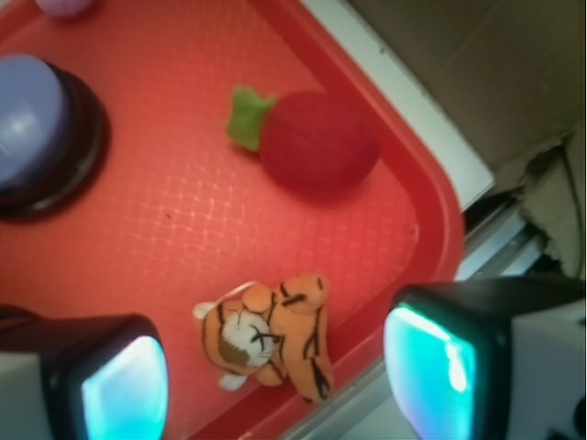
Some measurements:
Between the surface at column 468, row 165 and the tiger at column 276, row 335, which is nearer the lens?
the tiger at column 276, row 335
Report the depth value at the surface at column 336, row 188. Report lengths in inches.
5.5 inches
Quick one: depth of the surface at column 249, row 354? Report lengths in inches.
4.4 inches
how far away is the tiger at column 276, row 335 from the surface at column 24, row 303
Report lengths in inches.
5.0 inches
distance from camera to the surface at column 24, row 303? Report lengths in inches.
5.5 inches
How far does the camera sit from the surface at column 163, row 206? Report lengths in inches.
6.1 inches
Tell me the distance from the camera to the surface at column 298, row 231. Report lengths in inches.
6.2 inches
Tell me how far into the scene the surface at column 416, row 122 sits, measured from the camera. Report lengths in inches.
7.3 inches
